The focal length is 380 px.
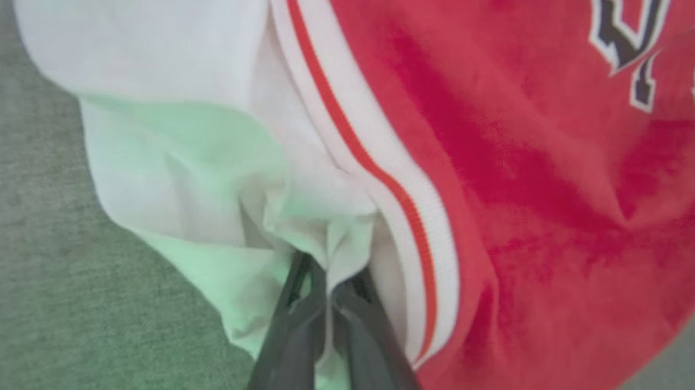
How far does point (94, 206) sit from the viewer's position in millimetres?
93

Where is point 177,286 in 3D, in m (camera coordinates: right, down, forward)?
(-0.046, 0.025, 0.099)

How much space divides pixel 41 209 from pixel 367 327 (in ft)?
0.281

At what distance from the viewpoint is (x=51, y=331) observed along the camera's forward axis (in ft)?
0.299

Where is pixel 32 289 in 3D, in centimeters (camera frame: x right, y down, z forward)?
(-8.0, 2.4, 9.0)

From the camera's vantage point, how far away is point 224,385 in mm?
102

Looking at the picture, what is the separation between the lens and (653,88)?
137mm

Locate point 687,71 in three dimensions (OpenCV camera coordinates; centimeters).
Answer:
(12.8, -4.6, 14.0)

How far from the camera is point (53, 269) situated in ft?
0.298

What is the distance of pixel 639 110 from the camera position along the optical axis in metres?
0.136

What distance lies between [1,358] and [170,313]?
4.3 centimetres

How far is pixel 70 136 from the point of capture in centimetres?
9.1

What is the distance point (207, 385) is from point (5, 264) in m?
0.060

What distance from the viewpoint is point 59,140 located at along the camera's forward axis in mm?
91

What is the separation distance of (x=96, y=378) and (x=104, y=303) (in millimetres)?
20

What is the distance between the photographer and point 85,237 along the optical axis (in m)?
0.092

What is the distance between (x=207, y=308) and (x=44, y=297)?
4.0cm

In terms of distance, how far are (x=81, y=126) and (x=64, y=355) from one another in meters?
0.060
